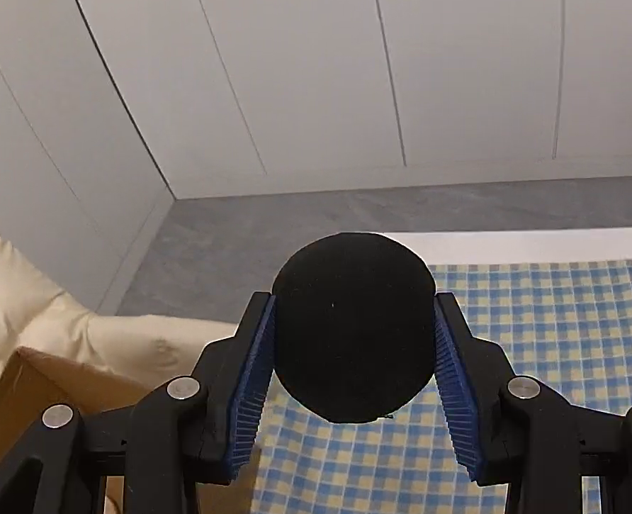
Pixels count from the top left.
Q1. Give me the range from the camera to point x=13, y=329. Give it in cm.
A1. It's roughly 56.6 cm from the lens.

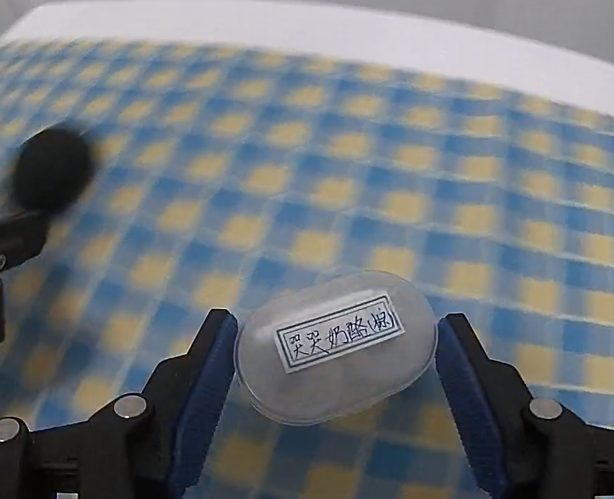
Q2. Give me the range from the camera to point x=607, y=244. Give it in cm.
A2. It's roughly 15.9 cm from the lens.

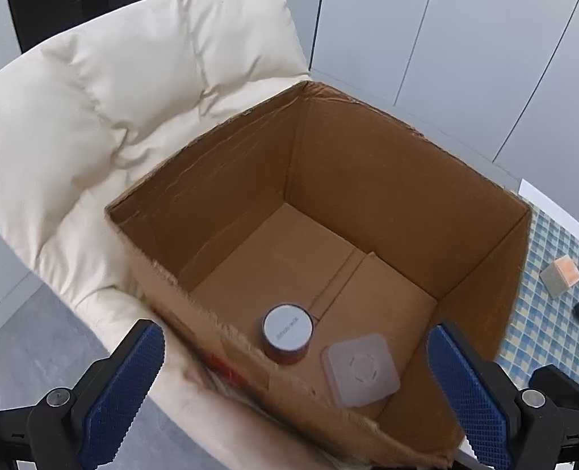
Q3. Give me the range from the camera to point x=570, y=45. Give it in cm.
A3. It's roughly 75.0 cm from the lens.

